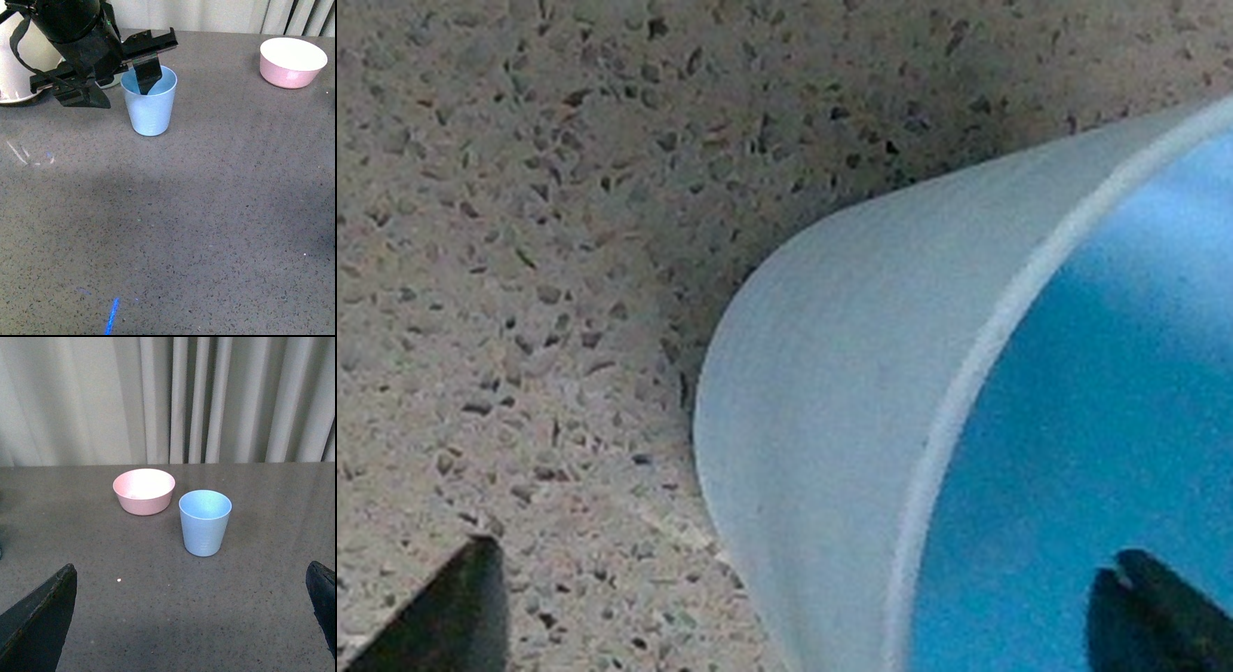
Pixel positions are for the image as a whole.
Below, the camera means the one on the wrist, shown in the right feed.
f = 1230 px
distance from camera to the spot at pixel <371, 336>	14.4 cm.
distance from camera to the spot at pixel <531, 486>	15.2 cm.
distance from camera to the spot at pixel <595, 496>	15.5 cm.
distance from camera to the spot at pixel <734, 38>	15.6 cm.
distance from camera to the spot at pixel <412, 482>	14.7 cm.
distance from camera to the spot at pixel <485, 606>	9.0 cm.
